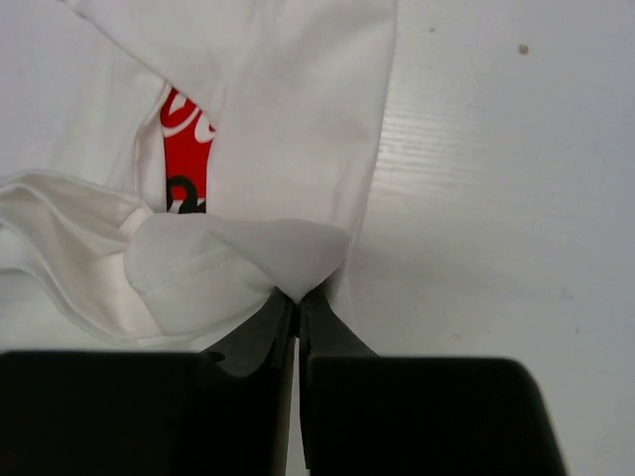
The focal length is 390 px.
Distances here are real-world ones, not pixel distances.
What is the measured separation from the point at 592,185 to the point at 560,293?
70 millimetres

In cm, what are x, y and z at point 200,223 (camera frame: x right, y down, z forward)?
(-4.2, -0.7, 13.9)

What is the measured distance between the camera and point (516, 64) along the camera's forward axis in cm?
22.9

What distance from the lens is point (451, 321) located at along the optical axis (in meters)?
0.252

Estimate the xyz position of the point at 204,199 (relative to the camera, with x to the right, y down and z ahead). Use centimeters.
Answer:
(-7.2, -2.8, 24.6)

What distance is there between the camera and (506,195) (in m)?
0.240

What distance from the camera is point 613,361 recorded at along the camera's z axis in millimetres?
252

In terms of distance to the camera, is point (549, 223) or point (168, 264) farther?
point (549, 223)

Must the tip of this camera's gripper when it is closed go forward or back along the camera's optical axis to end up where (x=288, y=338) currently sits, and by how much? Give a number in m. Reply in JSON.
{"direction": "back", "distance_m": 0.062}

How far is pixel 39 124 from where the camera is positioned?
0.797ft

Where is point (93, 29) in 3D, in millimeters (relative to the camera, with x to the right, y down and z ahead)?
(-136, -131, 234)

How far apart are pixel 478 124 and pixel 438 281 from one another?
100mm

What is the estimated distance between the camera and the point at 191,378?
33 mm

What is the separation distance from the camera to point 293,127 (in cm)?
23.8

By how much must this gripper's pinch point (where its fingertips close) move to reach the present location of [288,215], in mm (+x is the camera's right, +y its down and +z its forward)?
(-12, -34, 97)

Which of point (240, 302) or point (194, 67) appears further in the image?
point (194, 67)

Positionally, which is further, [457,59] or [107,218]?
[457,59]

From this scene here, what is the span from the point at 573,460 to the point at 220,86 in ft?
1.113

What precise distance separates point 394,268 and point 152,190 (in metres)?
0.162

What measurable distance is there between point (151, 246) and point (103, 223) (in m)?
0.061

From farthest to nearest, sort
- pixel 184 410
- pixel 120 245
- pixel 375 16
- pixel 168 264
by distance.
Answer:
pixel 375 16, pixel 120 245, pixel 168 264, pixel 184 410

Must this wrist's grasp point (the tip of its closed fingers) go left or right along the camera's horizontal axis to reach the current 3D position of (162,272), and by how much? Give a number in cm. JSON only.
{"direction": "left", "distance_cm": 4.9}

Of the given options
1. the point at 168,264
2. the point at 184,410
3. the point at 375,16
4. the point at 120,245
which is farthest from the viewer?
the point at 375,16

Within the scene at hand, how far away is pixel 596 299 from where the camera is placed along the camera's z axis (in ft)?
0.810

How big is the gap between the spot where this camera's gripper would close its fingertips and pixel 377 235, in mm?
108

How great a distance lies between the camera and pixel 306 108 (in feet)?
0.776

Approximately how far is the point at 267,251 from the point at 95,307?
0.293 ft
